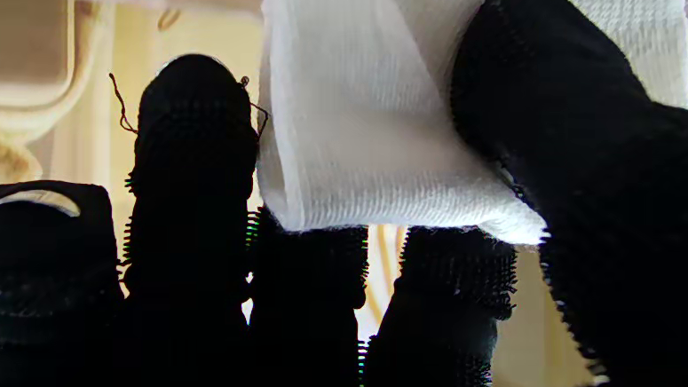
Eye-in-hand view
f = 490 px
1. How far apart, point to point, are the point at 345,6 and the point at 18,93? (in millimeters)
Around 455 mm.
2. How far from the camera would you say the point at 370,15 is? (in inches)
Around 3.6 in.
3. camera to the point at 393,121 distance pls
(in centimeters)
Around 9.4 cm.
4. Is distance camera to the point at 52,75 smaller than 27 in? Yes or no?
Yes.
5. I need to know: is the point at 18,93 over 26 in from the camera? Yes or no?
No.
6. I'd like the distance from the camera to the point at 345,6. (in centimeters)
Around 9.1 cm.
